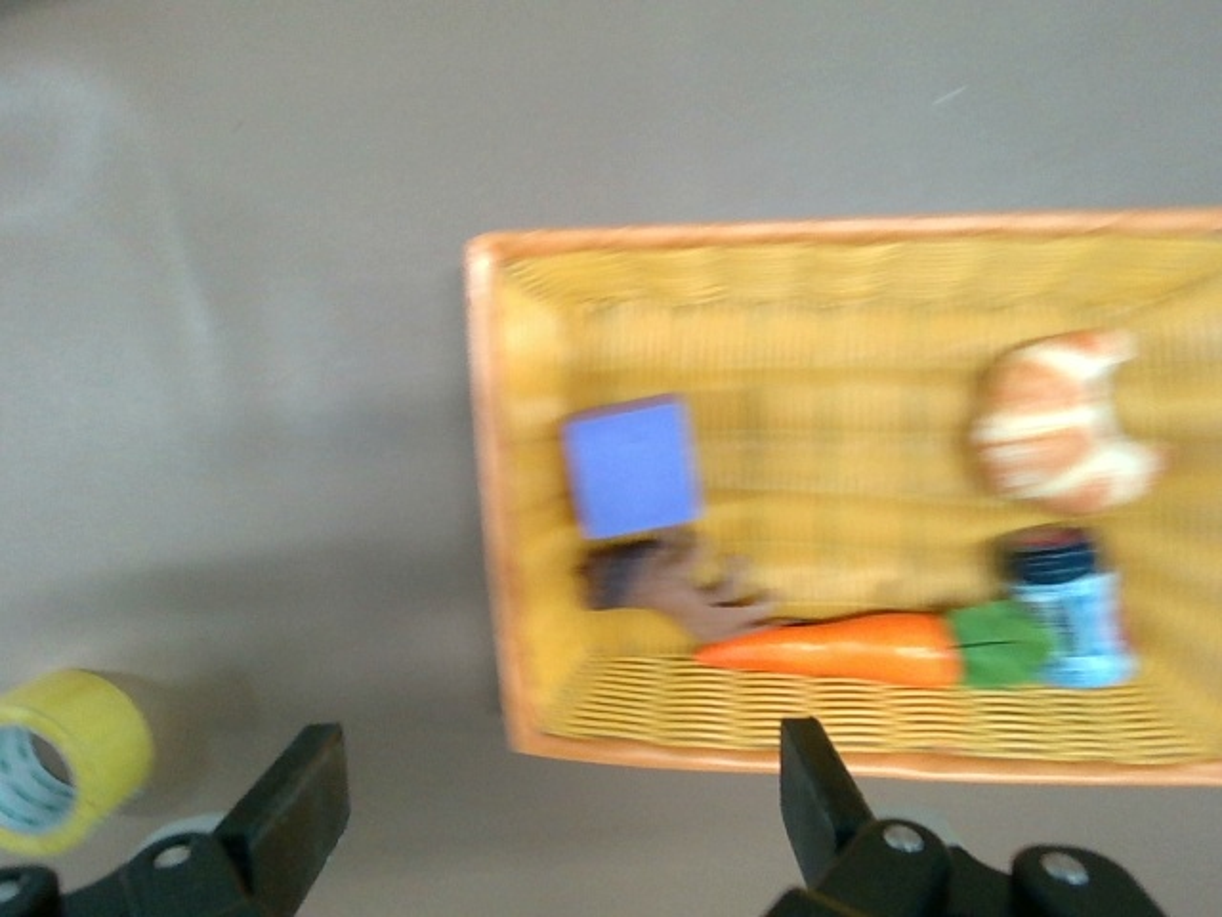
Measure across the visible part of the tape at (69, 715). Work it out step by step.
Actual size ≈ 11.0 cm
Edges: (76, 671), (76, 843)
Apparent size = 843 − 671 = 172 px
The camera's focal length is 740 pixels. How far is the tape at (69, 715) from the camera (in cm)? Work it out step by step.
Depth = focal length × actual size ÷ apparent size = 740 × 11.0 ÷ 172 = 47.3 cm
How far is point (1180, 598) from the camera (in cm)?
39.9
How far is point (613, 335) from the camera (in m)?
0.425
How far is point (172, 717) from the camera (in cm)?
51.0
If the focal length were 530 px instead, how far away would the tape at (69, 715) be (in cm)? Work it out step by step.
Depth = focal length × actual size ÷ apparent size = 530 × 11.0 ÷ 172 = 33.9 cm
